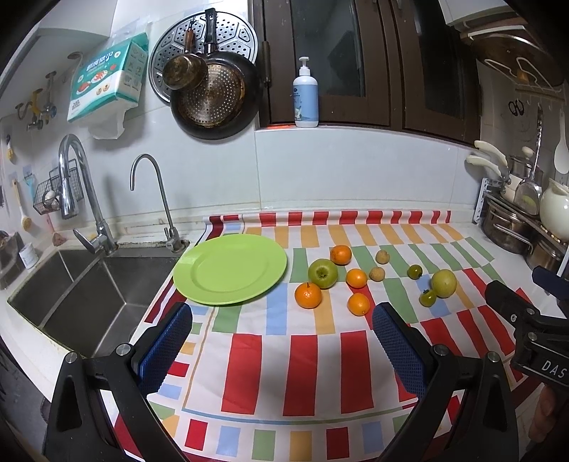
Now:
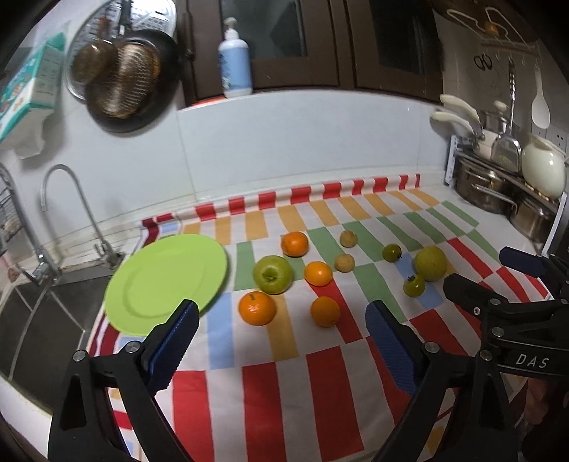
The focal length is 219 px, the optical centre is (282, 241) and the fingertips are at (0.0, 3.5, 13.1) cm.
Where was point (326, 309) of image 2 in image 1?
[359, 303]
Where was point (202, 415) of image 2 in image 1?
[254, 366]
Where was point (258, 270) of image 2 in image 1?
[313, 268]
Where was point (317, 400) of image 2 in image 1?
[344, 365]
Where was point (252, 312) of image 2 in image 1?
[307, 296]
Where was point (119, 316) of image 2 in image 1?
[186, 287]
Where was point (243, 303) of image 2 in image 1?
[299, 289]
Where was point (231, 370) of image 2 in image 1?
[283, 336]
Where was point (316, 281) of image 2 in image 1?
[354, 283]
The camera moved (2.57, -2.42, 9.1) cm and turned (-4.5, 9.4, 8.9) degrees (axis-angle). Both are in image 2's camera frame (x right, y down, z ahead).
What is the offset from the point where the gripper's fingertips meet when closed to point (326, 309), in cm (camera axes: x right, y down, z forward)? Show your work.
Same point in image 1: (359, 303)
Lens distortion: small
Without the rotation = (359, 303) rotated by (4.5, -9.4, -8.9) degrees = (326, 273)
Disparity in y = 273 − 309 = -36 px
Pixels from centre = 273 − 241 = 32 px
Depth = (focal length × move down − pixels from centre × move ahead) ÷ disparity = (219 × (-2.42) − 32 × 9.1) ÷ (-36) = (-529.98 − 291.2) ÷ (-36) = -821.18 ÷ (-36) = 22.8 cm
Right of the camera ≈ 4.8 cm
Down from the camera ≈ 7.5 cm
From the fingertips = (right, down, depth) − fingertips = (4.8, 7.5, 22.8) − (0.0, 3.5, 13.1) = (4.8, 4.0, 9.7) cm
Is that point where the fingertips would close? no
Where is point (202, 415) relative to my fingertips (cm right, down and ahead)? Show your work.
Same point in image 1: (254, 366)
Lens distortion: too large to triangulate
Estimated depth ≈ 15.0 cm
Right of the camera ≈ -7.6 cm
Down from the camera ≈ 16.7 cm
From the fingertips = (right, down, depth) − fingertips = (-7.6, 16.7, 15.0) − (0.0, 3.5, 13.1) = (-7.6, 13.2, 1.9) cm
Is that point where the fingertips would close? no
